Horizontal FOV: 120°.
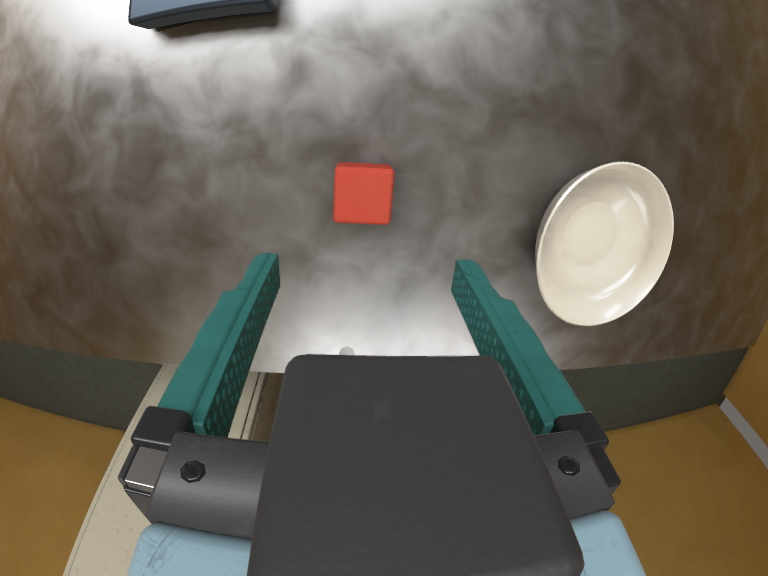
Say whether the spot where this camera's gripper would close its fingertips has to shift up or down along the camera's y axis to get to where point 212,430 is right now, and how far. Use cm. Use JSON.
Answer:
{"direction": "down", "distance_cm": 4.2}

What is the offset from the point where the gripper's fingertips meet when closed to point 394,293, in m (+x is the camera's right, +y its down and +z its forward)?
(0.019, 0.013, 0.213)

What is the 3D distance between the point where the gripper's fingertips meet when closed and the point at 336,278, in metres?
0.205

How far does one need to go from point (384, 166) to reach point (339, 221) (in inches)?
2.41

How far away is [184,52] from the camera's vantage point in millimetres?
250

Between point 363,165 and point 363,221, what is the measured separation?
1.90 inches

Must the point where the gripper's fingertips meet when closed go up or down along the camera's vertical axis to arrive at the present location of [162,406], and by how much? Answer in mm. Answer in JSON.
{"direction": "down", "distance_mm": 36}

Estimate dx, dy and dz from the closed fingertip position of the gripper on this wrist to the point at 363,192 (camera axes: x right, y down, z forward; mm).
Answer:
(-9, -72, 131)

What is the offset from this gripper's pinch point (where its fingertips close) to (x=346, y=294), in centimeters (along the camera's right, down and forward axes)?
(-3.1, 1.4, 21.0)

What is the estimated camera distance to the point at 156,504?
4.4cm

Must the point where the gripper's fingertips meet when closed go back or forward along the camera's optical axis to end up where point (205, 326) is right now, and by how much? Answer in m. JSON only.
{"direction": "back", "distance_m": 0.063}

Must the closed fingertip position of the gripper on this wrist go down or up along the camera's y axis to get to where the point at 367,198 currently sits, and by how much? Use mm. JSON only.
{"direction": "up", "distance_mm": 68}

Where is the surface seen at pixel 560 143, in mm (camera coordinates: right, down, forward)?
(174, -142, 315)

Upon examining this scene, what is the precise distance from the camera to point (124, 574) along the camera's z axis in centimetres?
30.7

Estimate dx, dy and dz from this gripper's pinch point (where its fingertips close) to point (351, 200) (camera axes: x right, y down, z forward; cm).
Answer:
(-2.0, -6.6, 13.4)

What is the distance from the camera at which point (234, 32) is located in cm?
24.8

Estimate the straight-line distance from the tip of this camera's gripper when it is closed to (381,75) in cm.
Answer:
20.8

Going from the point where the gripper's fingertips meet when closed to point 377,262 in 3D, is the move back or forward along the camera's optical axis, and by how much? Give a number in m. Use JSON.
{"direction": "forward", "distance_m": 0.195}

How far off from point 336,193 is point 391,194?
46 mm

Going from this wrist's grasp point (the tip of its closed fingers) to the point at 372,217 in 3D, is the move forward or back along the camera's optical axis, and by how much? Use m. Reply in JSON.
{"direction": "forward", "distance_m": 0.142}
